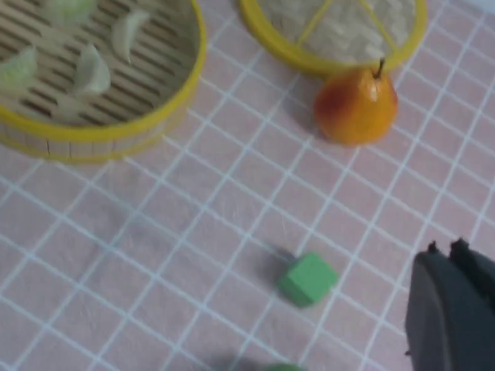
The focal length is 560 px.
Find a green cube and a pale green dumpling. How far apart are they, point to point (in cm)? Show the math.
Green cube: pixel (306, 282), depth: about 46.9 cm
Pale green dumpling: pixel (68, 8), depth: about 51.9 cm
Offset across the image: about 32.0 cm
Depth offset = 51.9 - 46.9 = 5.0 cm
Straight-line distance = sqrt(offset across the image^2 + depth offset^2) = sqrt(32.0^2 + 5.0^2) = 32.4 cm
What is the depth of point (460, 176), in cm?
58.7
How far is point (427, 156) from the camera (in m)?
0.588
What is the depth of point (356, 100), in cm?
51.0
